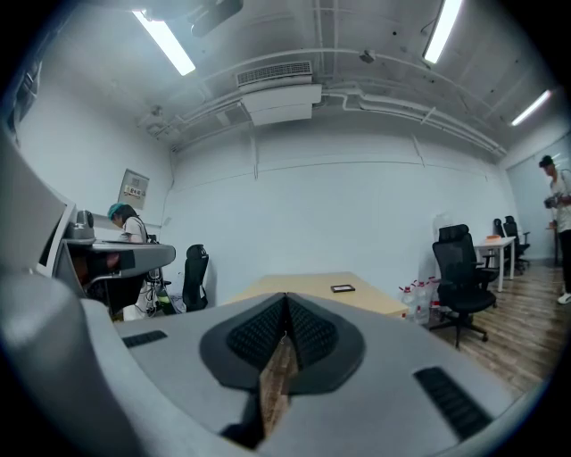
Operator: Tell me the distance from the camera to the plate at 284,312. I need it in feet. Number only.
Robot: not found
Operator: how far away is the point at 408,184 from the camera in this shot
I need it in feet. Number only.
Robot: 4.4
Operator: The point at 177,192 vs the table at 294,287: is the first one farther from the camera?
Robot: yep
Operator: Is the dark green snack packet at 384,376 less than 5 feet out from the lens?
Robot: not in view
